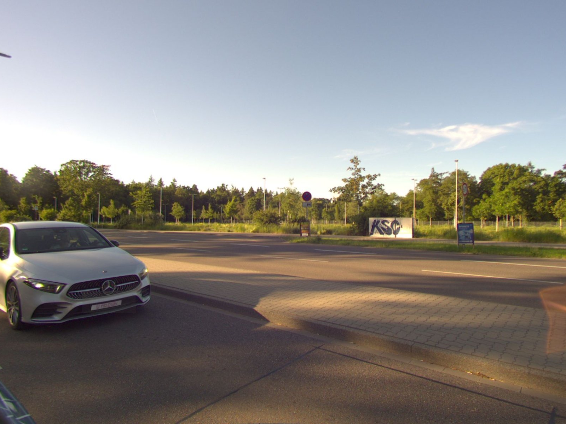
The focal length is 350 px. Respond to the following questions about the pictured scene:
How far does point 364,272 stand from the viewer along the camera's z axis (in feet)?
30.4

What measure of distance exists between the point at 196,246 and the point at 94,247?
502 inches

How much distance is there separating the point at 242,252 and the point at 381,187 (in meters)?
17.4

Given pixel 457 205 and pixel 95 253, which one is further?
pixel 457 205

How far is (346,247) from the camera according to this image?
61.4ft

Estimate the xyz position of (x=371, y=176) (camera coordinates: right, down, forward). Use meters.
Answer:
(7.14, -2.75, 28.50)

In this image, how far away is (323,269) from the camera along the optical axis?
9.71m

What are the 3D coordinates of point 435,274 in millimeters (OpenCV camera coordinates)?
(3816, 1523, 8908)

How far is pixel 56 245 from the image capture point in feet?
23.4

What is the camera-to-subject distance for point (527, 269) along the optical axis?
9.78m

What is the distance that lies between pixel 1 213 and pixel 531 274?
9438 centimetres

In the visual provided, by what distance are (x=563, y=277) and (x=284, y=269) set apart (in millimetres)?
6756

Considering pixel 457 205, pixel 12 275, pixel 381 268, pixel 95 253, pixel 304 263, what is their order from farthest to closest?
pixel 457 205 → pixel 304 263 → pixel 381 268 → pixel 95 253 → pixel 12 275

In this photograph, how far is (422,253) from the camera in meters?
15.2

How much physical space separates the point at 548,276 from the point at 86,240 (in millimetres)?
10291

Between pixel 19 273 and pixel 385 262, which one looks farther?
pixel 385 262

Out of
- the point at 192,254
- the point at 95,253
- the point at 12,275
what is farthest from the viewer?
the point at 192,254

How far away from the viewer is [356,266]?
34.6 ft

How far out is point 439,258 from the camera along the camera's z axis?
41.1 feet

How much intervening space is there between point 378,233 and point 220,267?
59.6ft

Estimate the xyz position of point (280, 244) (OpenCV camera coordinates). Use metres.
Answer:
(-0.13, 1.84, 20.52)

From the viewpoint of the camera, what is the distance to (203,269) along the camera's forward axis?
8.96 meters

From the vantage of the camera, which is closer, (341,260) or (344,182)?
(341,260)
